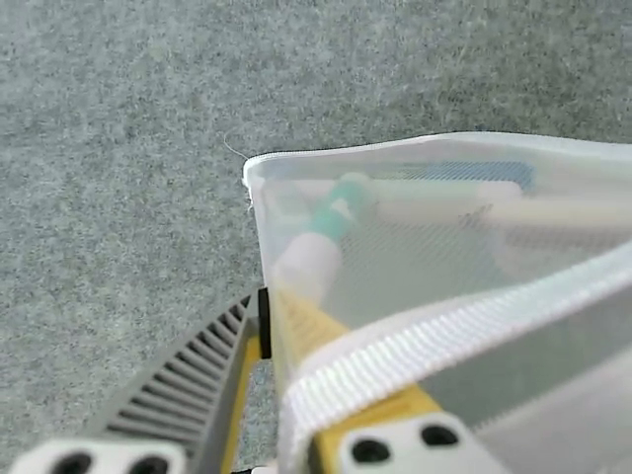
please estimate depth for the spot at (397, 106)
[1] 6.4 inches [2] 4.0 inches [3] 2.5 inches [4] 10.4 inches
4

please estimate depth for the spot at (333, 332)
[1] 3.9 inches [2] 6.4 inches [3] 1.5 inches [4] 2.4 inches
1

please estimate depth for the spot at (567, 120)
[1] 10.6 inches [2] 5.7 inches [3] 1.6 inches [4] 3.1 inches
1

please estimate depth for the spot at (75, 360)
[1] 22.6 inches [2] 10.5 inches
2

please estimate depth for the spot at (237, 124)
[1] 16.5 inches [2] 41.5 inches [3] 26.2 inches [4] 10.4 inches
4

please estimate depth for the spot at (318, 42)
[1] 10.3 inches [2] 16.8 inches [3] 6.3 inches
1

